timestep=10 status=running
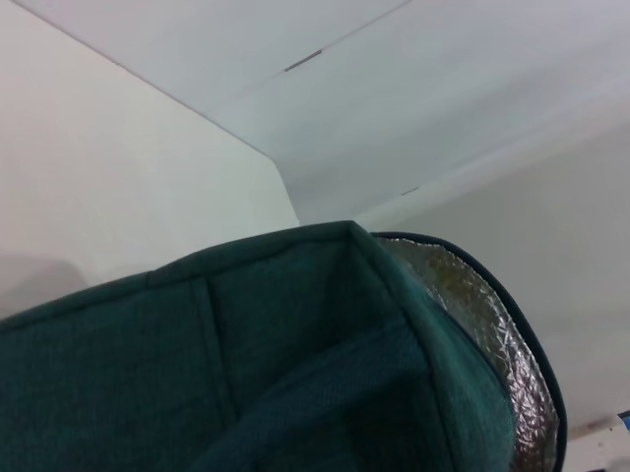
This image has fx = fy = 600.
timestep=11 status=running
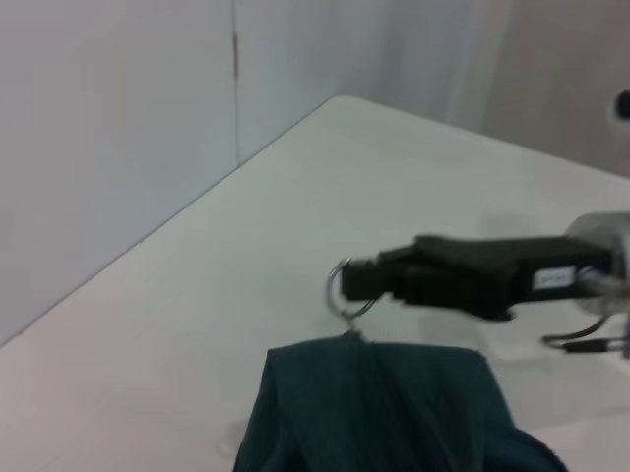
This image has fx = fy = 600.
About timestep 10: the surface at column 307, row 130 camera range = 765 mm
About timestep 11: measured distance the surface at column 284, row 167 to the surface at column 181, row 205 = 130 mm
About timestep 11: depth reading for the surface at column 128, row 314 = 479 mm
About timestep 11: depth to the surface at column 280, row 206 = 600 mm
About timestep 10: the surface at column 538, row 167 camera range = 1435 mm
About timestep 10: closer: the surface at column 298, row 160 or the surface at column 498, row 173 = The surface at column 298, row 160
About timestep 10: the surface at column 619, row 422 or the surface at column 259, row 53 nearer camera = The surface at column 259, row 53
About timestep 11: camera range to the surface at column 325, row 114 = 747 mm
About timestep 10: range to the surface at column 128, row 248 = 388 mm
